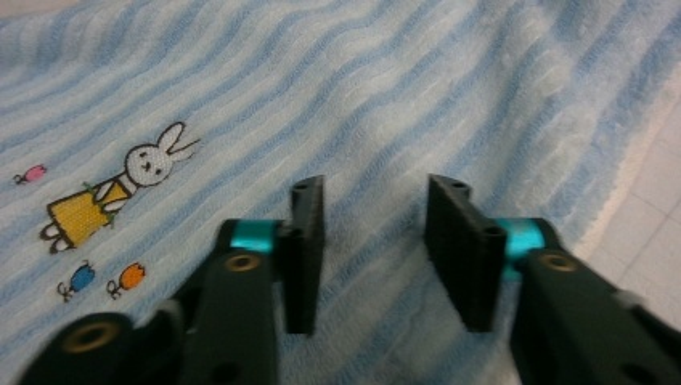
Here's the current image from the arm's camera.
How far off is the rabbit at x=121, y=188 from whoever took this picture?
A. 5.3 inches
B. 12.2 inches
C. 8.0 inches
A
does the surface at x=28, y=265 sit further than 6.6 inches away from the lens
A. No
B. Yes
A
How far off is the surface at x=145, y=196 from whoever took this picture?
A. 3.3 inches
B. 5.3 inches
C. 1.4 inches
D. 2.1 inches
B
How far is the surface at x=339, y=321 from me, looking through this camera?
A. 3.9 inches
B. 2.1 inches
A
